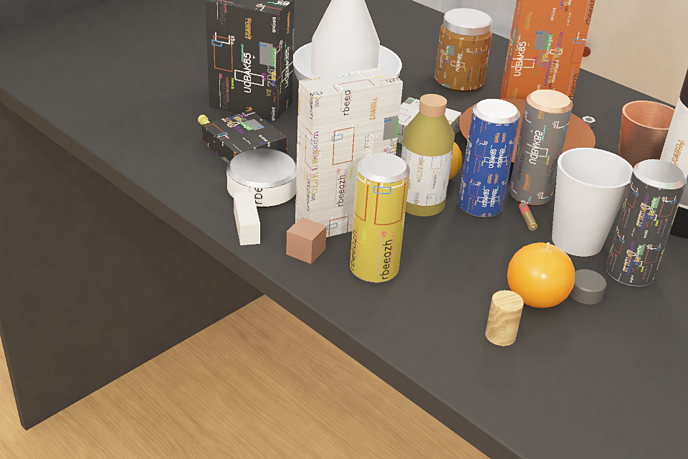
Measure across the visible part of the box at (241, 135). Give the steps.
Actual size ≈ 9.7 cm
Edges: (204, 142), (278, 130)
Apparent size = √((278 - 204)² + (142 - 130)²) = 75 px
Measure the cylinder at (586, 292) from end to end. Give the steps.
Actual size ≈ 3.9 cm
Edges: (584, 304), (592, 270)
Apparent size = √((592 - 584)² + (304 - 270)²) = 35 px
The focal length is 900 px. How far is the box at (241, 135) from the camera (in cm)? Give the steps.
Depth = focal length × actual size / apparent size = 900 × 9.7 / 75 = 116.4 cm
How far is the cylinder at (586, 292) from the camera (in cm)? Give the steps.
Depth = focal length × actual size / apparent size = 900 × 3.9 / 35 = 100.3 cm
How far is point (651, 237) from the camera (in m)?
0.93
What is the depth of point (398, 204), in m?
0.89
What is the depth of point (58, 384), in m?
1.85
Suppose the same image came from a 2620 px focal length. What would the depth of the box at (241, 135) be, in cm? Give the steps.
Depth = focal length × actual size / apparent size = 2620 × 9.7 / 75 = 338.9 cm
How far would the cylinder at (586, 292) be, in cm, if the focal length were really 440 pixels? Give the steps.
Depth = focal length × actual size / apparent size = 440 × 3.9 / 35 = 49.0 cm
